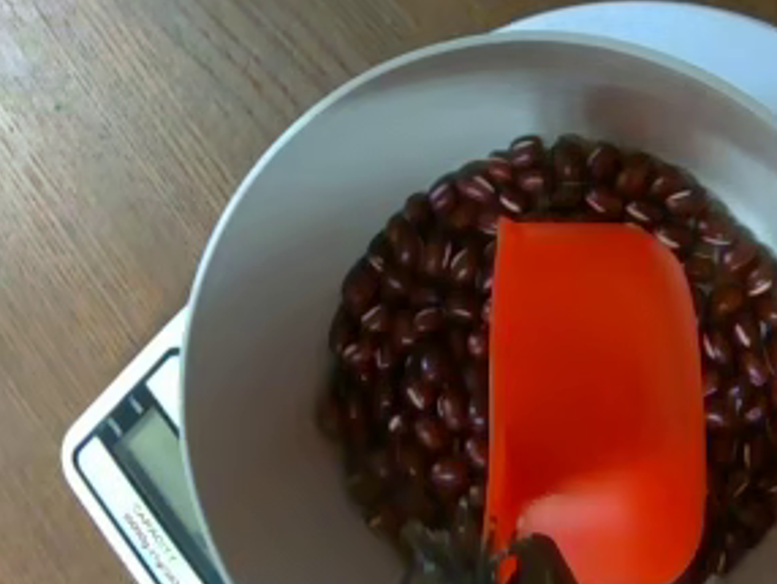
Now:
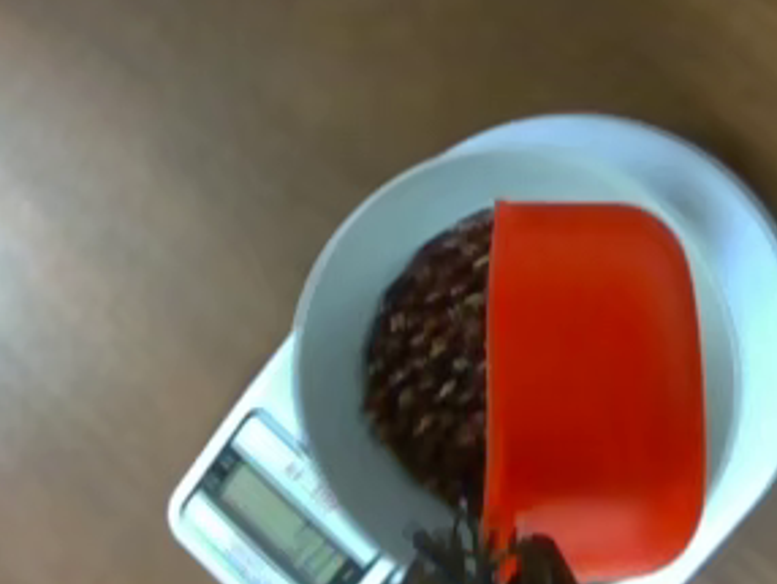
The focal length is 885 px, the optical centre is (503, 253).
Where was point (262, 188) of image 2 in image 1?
[242, 40]
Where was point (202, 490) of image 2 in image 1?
[102, 435]
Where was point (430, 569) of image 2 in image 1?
on the gripper
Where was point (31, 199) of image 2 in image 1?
out of view
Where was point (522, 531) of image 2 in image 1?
on the gripper
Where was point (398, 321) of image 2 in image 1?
[376, 277]
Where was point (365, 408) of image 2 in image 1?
[306, 396]
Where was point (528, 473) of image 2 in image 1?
on the gripper
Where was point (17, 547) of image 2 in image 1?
out of view
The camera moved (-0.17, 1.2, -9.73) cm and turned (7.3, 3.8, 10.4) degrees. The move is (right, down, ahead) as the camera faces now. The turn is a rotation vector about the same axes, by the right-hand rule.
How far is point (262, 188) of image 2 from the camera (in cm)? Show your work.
In image 1: (242, 40)
Lens distortion: small
Corrected for the turn = (242, 40) rotated by (-7.3, -3.8, -10.4) degrees = (158, 208)
Disparity in x = 158 - 262 = -104 px
Pixels from centre = 158 - 503 = -345 px
Depth = (focal length * move right - pixels from centre * move ahead) / disparity = (885 * (-0.17) - (-345) * (-9.73)) / (-104) = (-150.45 - 3356.85) / (-104) = -3507.3 / (-104) = 33.7 cm
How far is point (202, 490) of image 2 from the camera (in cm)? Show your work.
In image 1: (102, 435)
Lens distortion: small
Corrected for the turn = (102, 435) rotated by (-7.3, -3.8, -10.4) degrees = (64, 646)
Disparity in y = 646 - 490 = 156 px
Pixels from centre = 646 - 253 = 393 px
Depth = (focal length * move down - pixels from centre * move ahead) / disparity = (885 * 1.2 - 393 * (-9.73)) / 156 = (1062 - (-3823.89)) / 156 = 4885.89 / 156 = 31.3 cm
